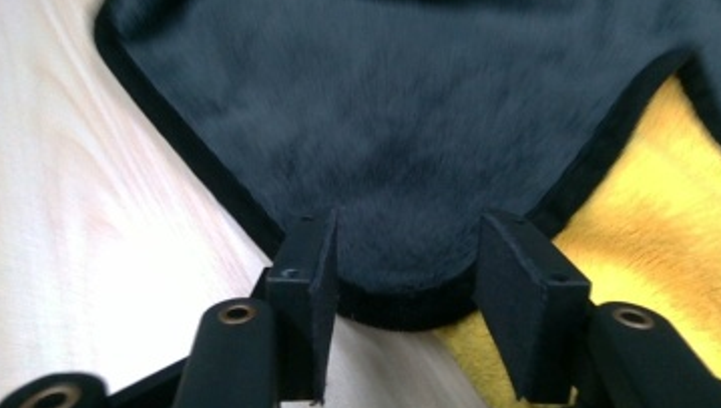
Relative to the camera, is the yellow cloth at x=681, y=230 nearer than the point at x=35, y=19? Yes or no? yes
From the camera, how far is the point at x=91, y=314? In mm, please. I'd say 131 millimeters.
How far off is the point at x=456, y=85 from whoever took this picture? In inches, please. The depth is 6.9 inches.
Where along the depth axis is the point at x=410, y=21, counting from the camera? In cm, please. Approximately 19.2 centimeters.
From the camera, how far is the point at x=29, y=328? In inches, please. I'd say 5.1 inches.
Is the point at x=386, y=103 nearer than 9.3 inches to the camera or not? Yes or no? yes
